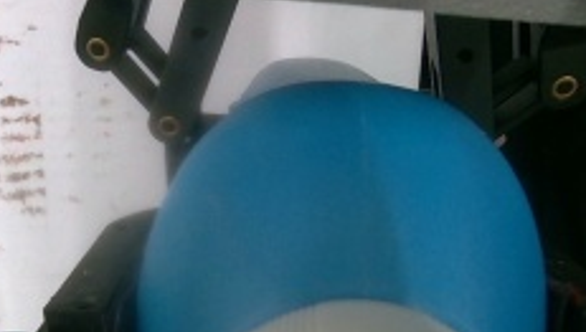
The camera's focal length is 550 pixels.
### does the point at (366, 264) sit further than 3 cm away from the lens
Yes

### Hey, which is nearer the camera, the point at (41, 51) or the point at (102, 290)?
The point at (102, 290)

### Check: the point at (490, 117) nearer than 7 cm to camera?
No

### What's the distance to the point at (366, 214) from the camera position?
~7.2 cm

